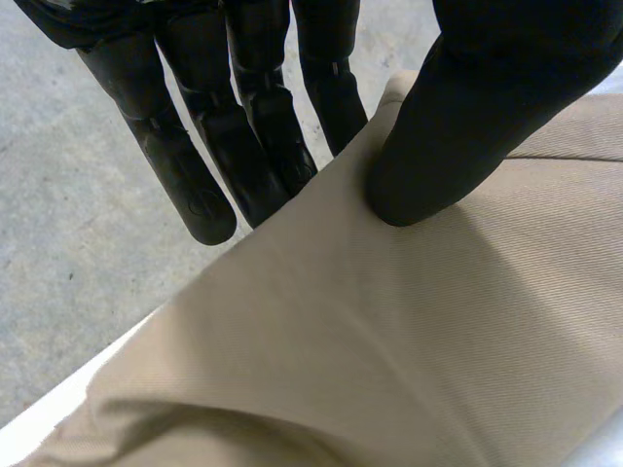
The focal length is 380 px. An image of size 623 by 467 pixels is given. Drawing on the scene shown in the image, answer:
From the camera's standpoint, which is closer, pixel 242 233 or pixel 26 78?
pixel 26 78

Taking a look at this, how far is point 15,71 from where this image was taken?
0.44 metres

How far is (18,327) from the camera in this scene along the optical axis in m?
0.45

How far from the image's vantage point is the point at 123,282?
1.645ft

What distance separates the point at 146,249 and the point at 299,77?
0.36 m

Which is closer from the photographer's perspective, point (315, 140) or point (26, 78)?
point (26, 78)

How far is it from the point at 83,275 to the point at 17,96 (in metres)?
0.22

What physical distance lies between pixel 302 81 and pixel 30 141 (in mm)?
387

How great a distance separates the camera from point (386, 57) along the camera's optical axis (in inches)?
27.65

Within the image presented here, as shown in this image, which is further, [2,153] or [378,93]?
[378,93]

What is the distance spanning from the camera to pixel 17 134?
44.1 cm

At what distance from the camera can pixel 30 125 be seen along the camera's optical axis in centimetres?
44.8

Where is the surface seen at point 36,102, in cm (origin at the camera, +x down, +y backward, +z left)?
(-16.0, -45.0, 32.8)

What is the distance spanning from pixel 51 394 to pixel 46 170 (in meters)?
0.27

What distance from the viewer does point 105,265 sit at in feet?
1.61

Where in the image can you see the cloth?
(389, 332)

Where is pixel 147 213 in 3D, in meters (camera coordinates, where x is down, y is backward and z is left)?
(-0.031, -0.513, 0.222)

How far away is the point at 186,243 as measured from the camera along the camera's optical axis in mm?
539
